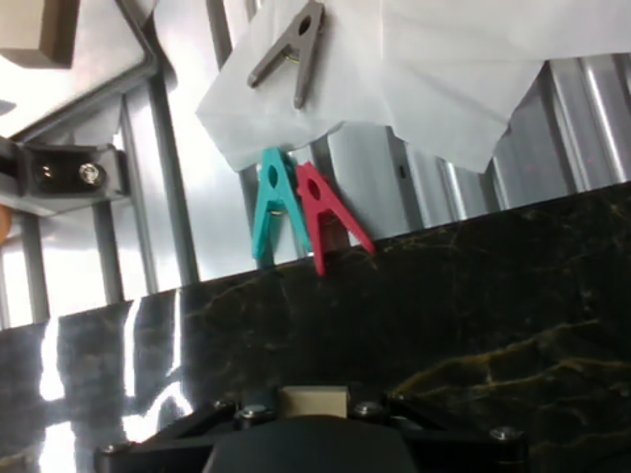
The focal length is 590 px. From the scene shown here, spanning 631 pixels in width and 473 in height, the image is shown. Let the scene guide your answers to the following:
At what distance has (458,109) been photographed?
0.980ft

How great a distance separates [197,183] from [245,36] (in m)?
0.08

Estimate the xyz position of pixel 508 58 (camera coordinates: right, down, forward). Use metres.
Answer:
(0.097, -0.089, 0.297)

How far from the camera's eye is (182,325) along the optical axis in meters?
0.30

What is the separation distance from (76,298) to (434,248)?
0.609 feet

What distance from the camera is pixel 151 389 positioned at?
0.982 feet

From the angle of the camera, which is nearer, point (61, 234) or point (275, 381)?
point (275, 381)

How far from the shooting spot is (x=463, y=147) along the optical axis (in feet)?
0.98

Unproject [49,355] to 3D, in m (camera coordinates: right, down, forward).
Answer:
(-0.137, 0.061, 0.309)

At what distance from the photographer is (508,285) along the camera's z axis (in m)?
0.29

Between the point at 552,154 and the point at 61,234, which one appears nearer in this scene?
the point at 552,154

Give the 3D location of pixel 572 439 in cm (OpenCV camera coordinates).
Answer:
(11.8, 9.3, 27.3)

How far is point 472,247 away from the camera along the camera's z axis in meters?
0.29

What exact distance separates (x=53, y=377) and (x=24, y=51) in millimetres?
166

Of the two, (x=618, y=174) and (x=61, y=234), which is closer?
(x=618, y=174)

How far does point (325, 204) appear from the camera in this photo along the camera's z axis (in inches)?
11.54

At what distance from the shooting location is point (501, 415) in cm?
27.8

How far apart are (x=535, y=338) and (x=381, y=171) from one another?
0.360 ft

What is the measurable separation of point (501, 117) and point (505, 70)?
0.02 metres

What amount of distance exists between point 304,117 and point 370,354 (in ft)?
0.41

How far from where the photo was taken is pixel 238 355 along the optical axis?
297 millimetres
